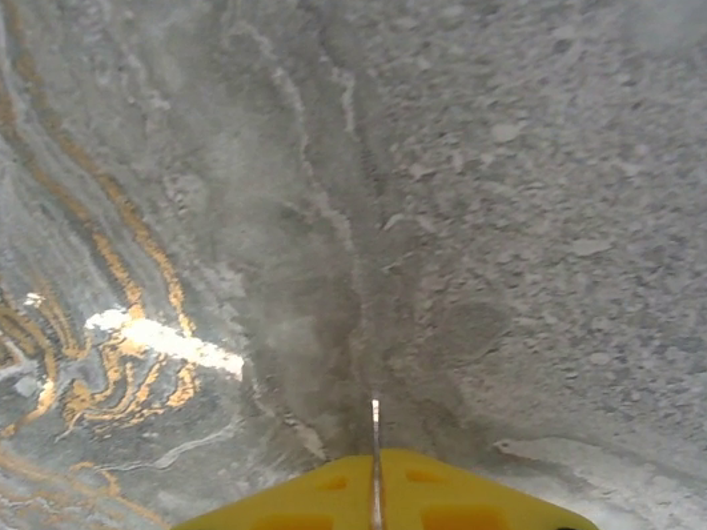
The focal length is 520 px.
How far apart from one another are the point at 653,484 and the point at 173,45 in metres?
0.112

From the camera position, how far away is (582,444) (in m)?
0.093

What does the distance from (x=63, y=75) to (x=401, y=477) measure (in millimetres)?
77

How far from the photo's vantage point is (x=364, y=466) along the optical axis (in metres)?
0.082

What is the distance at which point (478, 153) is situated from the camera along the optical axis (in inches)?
3.03

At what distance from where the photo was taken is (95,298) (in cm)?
8.7

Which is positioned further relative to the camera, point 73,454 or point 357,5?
point 73,454

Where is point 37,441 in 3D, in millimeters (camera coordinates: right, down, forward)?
(-59, 33, 97)

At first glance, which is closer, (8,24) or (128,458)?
(8,24)

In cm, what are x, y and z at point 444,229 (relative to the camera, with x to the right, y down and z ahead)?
(1.4, -0.5, 8.1)

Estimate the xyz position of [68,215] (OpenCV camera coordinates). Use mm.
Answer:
(-44, -8, 82)

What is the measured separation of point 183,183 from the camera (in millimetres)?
80

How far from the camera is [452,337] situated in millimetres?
87

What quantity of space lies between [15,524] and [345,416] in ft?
0.234

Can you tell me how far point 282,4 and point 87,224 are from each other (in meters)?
0.045

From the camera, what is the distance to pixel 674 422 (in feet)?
0.299

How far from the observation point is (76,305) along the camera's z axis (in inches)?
3.45

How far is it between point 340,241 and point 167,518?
2.64 inches

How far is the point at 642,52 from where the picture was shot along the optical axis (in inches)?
2.82
